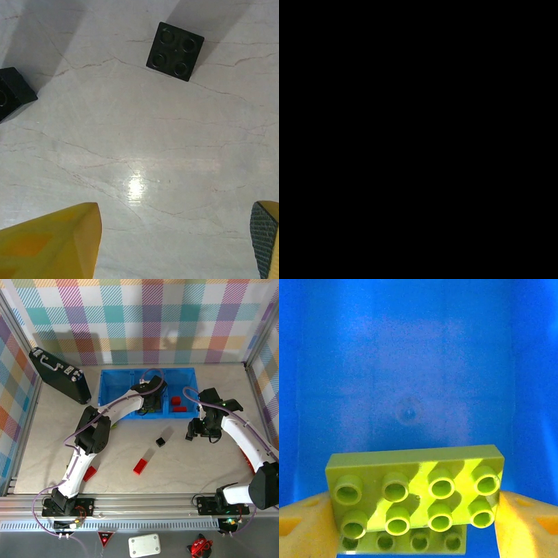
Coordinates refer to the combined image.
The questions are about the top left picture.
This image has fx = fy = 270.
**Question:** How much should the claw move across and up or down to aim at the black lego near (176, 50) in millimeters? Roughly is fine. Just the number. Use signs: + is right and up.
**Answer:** 1, 31

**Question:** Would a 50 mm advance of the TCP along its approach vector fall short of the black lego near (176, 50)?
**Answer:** Yes

